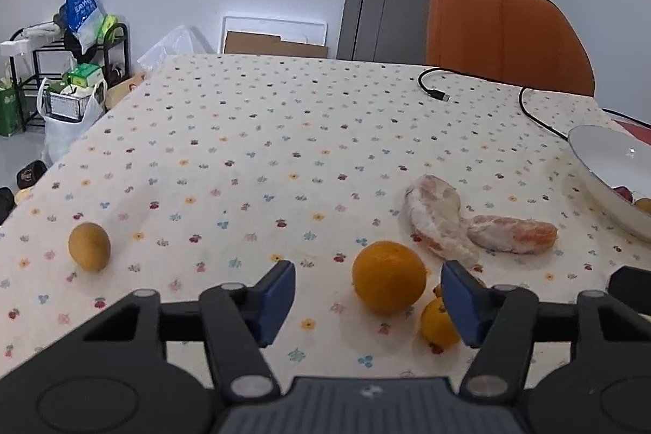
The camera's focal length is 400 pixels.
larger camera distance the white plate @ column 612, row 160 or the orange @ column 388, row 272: The white plate.
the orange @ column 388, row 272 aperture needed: 38 millimetres.
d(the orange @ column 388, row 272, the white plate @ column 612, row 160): 359 millimetres.
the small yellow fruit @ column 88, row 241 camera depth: 181 millimetres.
